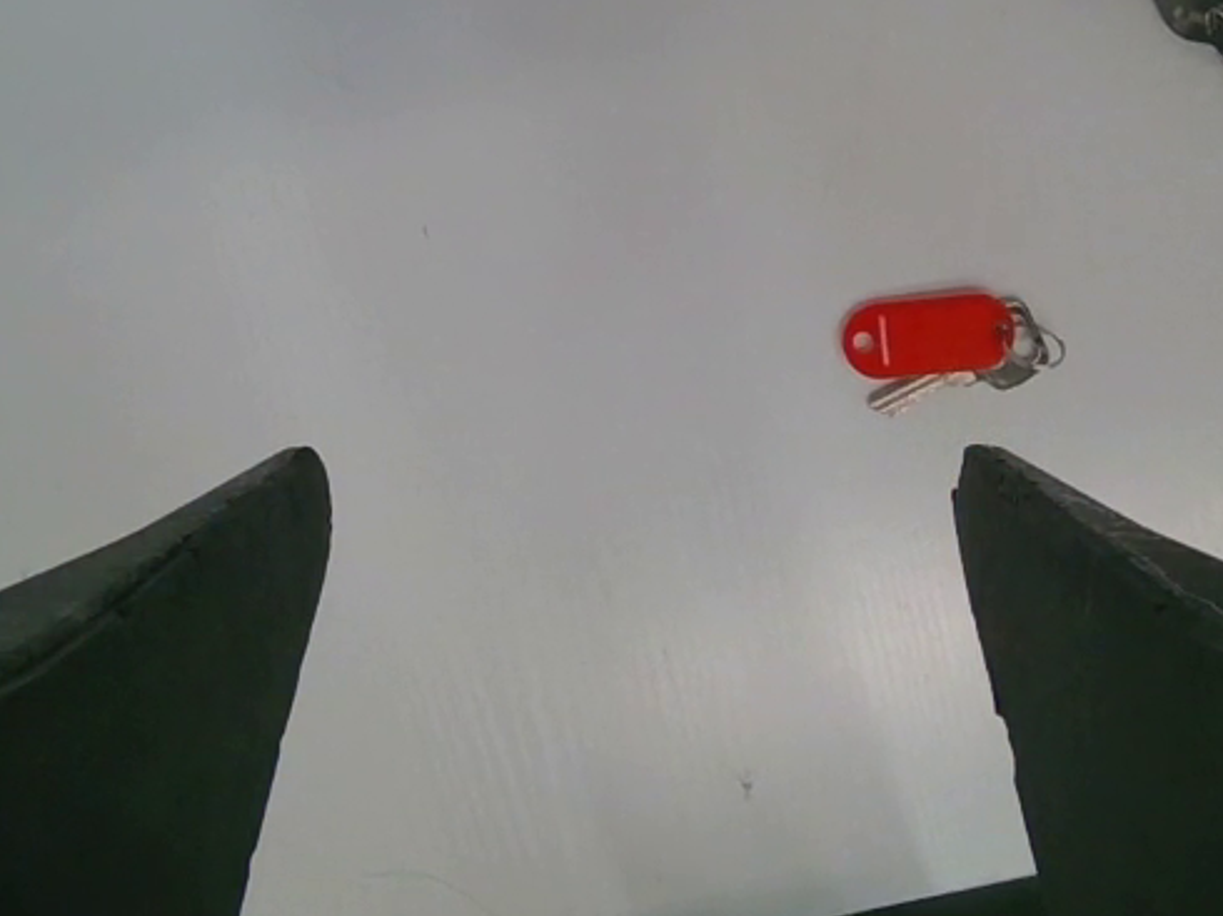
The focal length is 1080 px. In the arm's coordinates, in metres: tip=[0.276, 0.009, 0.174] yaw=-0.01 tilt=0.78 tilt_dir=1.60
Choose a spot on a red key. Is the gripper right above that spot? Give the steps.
Red key: pixel (944, 333)
Spot straight below the gripper: (668, 340)
Offset right in the image ≈ 0.079 m
Offset up in the image ≈ 0.002 m
Image right, in the arm's axes = (cos(yaw), sin(yaw)) = (cos(-0.01), sin(-0.01)) = (1.000, -0.010)
Image up, in the arm's axes = (-sin(yaw), cos(yaw)) = (0.010, 1.000)
Move = offset right · image right + offset up · image up = 0.079 · (1.000, -0.010) + 0.002 · (0.010, 1.000) = (0.079, 0.001) m
New position = tip + move = (0.276, 0.009) + (0.079, 0.001) = (0.355, 0.010) m
Length of the move = √(0.079² + 0.001²) = 0.079 m
Lined up (within 0.02 m)? 0.079 ≥ 0.02, so no
